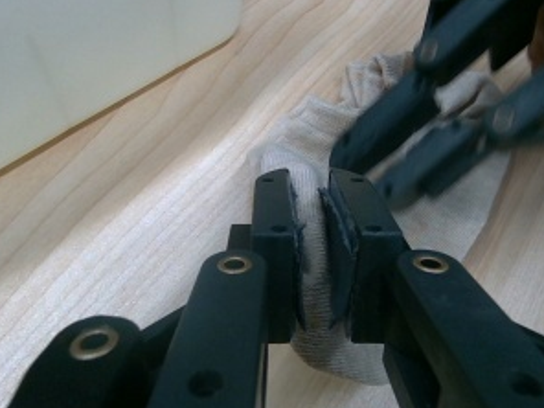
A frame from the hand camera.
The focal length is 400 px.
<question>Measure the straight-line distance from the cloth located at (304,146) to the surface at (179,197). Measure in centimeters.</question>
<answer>~5.7 centimeters</answer>
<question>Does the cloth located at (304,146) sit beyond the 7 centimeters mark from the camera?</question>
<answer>yes</answer>
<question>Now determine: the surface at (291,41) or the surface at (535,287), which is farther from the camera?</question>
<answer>the surface at (291,41)</answer>
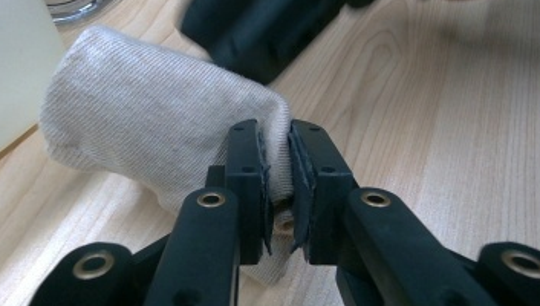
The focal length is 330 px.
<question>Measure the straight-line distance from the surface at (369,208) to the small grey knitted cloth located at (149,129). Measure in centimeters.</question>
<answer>~5.6 centimeters</answer>
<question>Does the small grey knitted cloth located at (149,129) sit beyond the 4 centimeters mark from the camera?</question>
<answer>yes</answer>
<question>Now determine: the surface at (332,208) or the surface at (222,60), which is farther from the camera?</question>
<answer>the surface at (222,60)</answer>
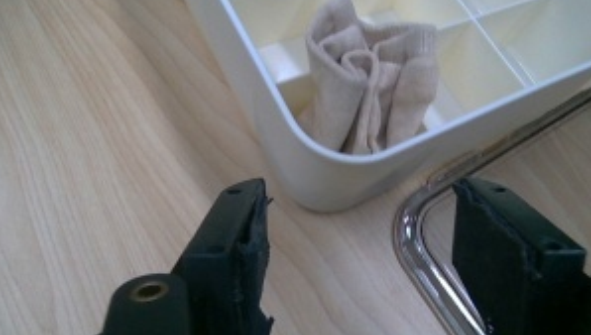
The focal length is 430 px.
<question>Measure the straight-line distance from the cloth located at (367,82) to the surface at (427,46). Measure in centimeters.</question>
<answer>~3.0 centimeters</answer>
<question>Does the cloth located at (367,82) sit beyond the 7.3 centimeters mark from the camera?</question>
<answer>yes</answer>
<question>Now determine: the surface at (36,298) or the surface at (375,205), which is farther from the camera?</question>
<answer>the surface at (375,205)</answer>
